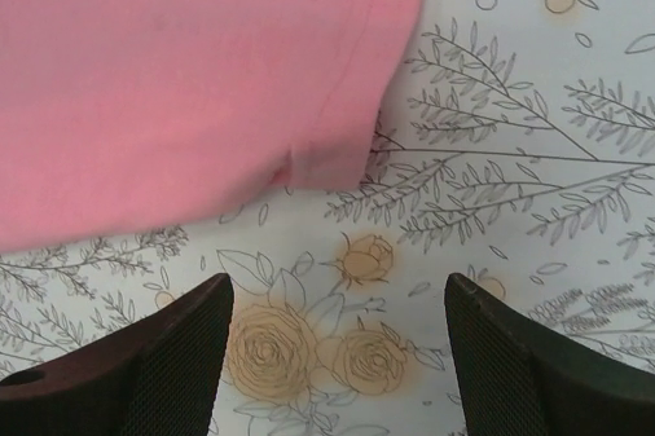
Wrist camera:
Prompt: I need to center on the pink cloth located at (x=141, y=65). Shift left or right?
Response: Left.

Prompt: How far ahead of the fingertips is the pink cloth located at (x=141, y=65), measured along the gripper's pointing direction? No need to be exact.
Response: 9 cm.

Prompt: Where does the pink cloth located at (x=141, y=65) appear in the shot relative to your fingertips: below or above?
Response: Above.

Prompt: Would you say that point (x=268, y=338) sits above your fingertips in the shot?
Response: No.

